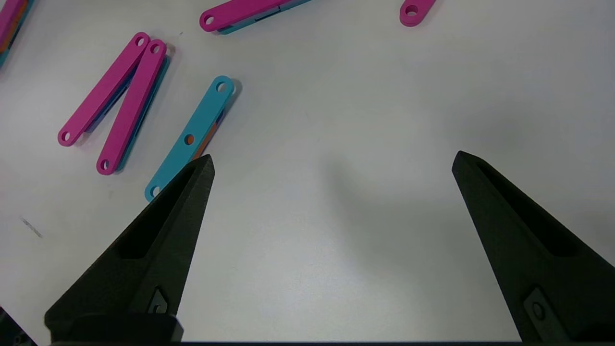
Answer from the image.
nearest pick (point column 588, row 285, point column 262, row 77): point column 588, row 285
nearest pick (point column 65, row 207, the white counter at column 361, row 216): the white counter at column 361, row 216
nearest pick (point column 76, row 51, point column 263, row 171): point column 263, row 171
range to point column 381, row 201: 21.9cm
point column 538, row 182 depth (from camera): 19.8cm
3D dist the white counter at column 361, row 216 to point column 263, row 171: 8.2cm
